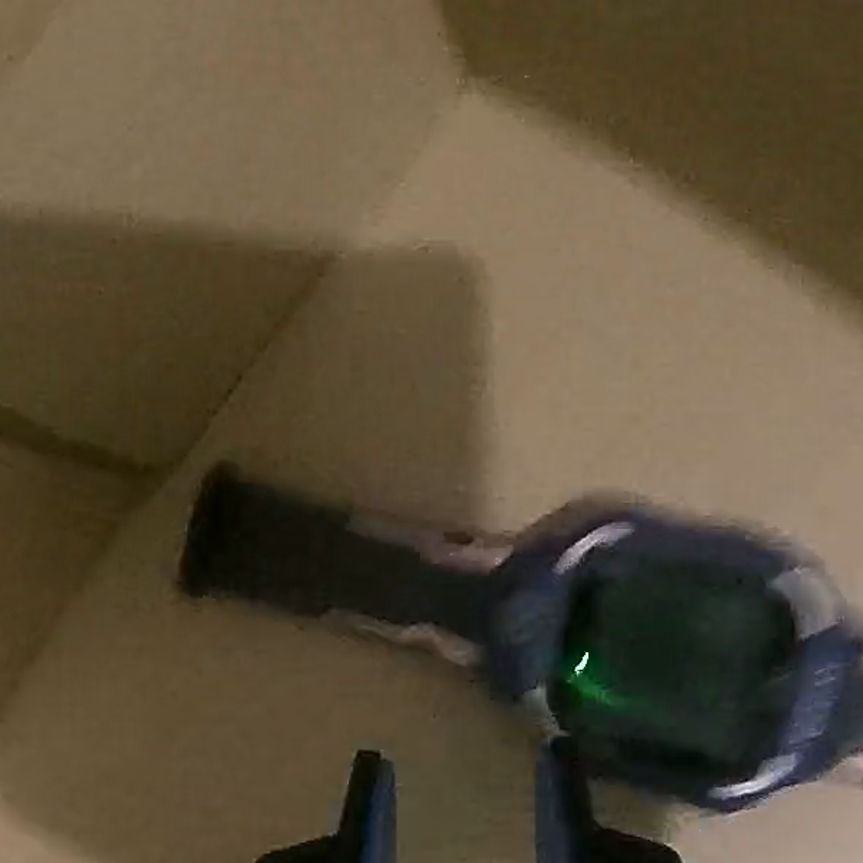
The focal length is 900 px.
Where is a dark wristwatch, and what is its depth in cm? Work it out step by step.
Position in the image: (703, 664)
Endpoints: (720, 810), (795, 547)
Apparent size = √((795 − 720)² + (810 − 547)²) = 273 px
True size ≈ 4.5 cm
Depth = focal length × true size ÷ apparent size = 900 × 4.5 ÷ 273 = 14.8 cm
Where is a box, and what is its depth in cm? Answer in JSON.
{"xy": [825, 80], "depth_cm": 10.5}
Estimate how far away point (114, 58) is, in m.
0.107
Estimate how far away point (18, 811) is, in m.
0.187
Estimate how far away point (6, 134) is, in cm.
10.1
